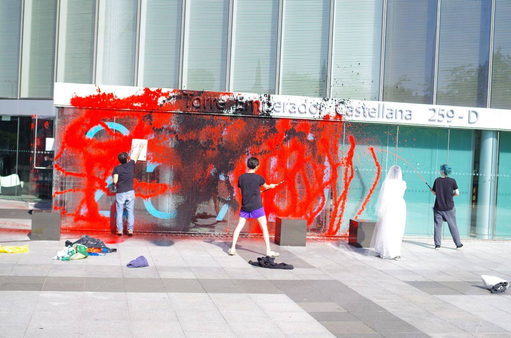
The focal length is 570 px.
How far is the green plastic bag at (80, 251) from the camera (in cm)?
985.2
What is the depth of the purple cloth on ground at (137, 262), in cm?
934.4
